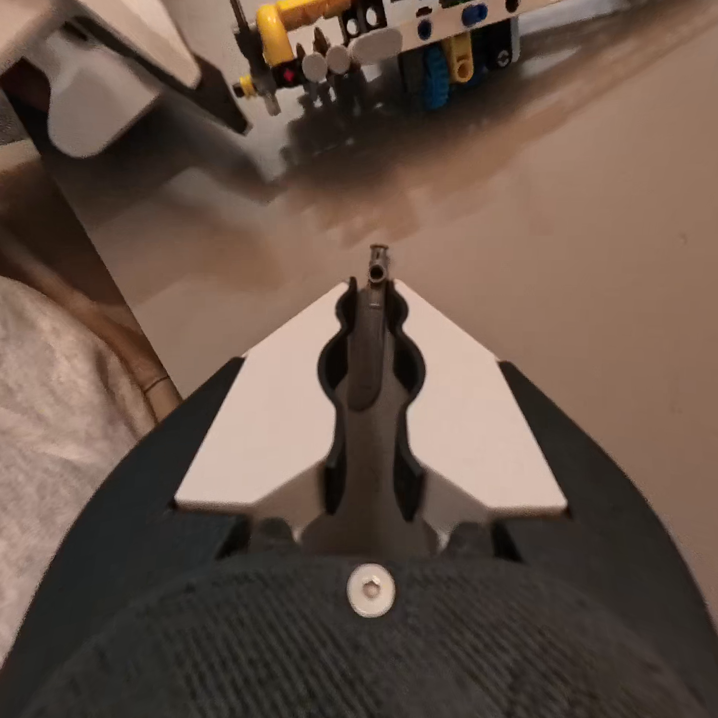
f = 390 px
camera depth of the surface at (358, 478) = 6 inches
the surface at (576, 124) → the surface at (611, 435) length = 5 inches
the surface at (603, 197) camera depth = 6 inches
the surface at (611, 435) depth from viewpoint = 6 inches
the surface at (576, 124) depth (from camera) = 6 inches
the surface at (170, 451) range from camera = 3 inches
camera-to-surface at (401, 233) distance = 6 inches
